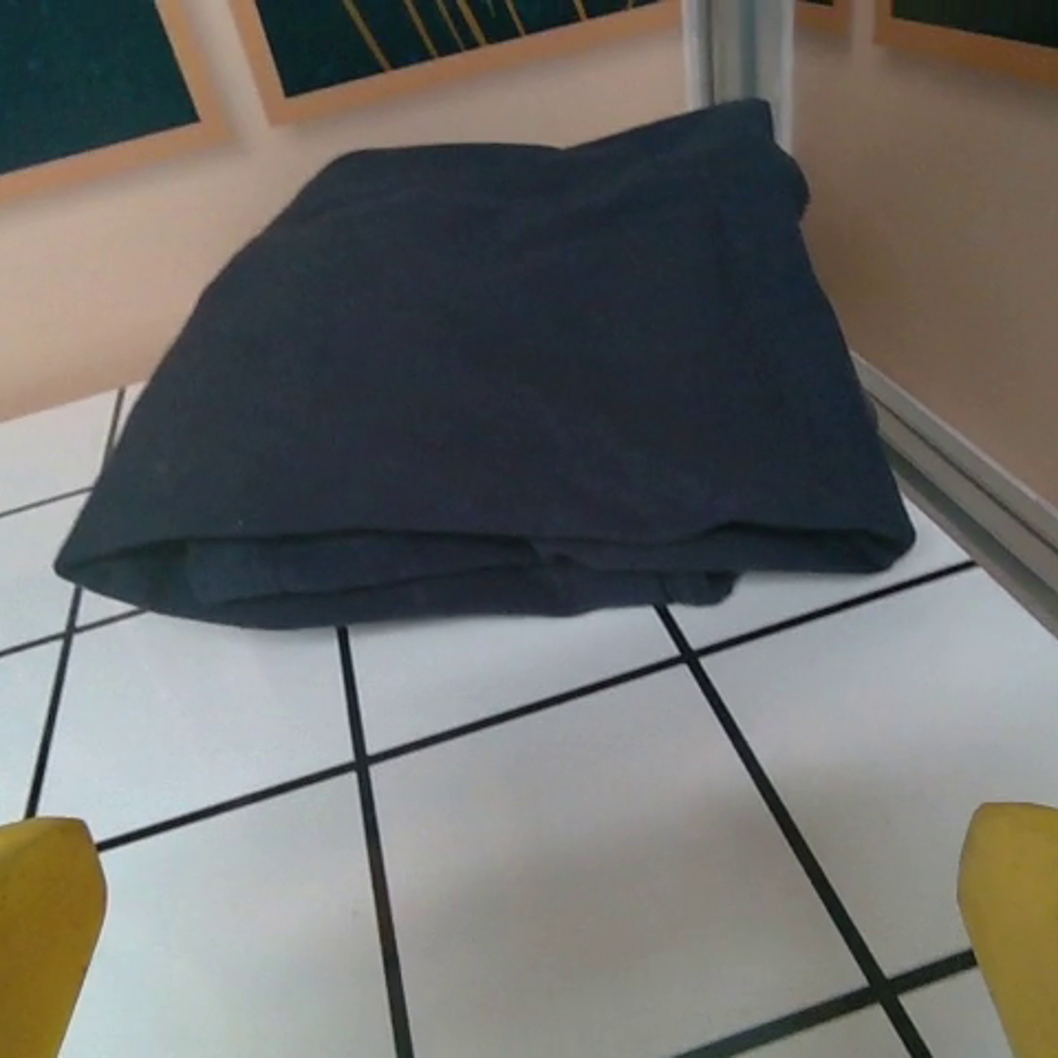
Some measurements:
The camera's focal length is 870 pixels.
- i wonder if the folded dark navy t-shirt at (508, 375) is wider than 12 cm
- Yes
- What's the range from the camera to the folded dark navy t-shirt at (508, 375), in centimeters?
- About 26.2 cm
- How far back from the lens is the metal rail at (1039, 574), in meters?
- About 0.276 m
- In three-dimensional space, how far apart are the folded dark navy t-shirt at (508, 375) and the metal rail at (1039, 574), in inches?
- About 7.1 in
